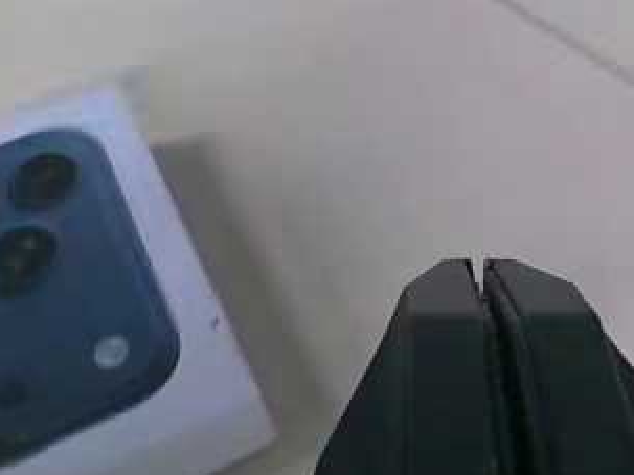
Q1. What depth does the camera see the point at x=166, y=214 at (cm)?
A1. around 17.4 cm

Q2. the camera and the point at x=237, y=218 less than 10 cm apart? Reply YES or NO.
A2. NO

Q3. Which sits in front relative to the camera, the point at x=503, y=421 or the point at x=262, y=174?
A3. the point at x=503, y=421

